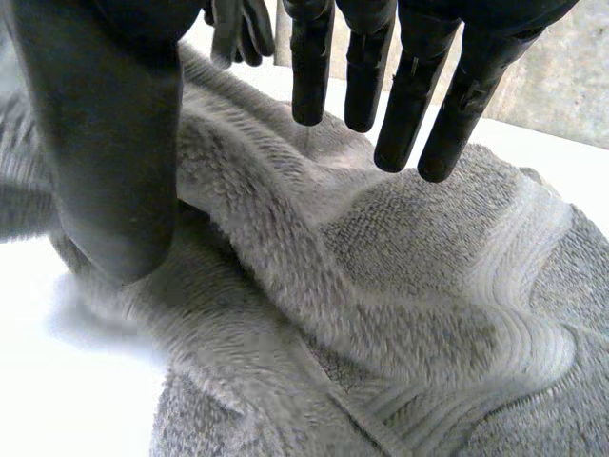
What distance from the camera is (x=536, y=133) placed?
1.980ft

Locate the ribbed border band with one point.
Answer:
(514,277)

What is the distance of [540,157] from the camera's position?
0.520m

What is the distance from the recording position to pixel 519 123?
63.0cm

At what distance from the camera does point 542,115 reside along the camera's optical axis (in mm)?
604

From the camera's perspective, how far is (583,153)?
0.537 metres

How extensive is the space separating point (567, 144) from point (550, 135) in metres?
0.039

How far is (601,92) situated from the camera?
0.545m

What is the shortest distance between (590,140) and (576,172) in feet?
0.451

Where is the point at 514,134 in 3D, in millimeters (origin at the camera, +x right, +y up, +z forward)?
(340, 145, 594)

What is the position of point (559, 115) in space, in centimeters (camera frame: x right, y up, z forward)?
(41.1, 17.4, 58.9)

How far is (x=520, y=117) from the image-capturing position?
627mm

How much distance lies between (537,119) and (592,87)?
81mm

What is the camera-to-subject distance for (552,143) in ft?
1.863
